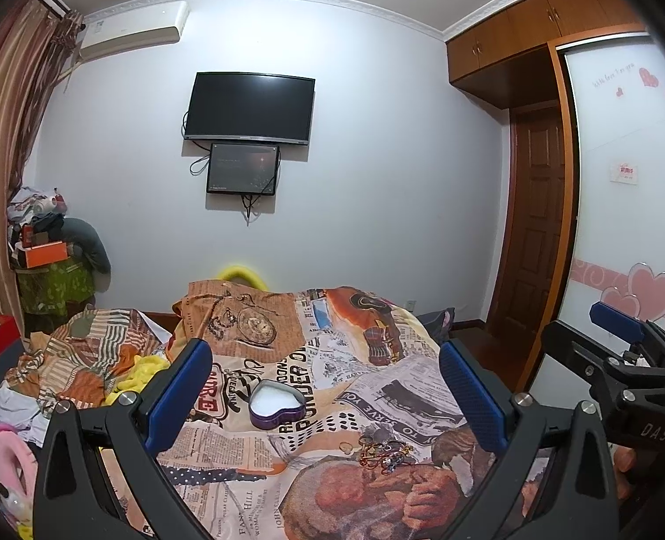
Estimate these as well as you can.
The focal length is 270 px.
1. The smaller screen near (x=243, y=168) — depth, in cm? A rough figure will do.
~136 cm
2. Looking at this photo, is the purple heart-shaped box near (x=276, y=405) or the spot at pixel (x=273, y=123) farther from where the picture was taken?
the spot at pixel (x=273, y=123)
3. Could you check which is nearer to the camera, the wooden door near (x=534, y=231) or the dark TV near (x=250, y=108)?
the dark TV
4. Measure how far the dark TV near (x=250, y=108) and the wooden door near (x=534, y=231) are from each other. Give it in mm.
~2126 mm
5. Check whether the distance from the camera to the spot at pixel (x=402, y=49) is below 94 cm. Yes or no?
no
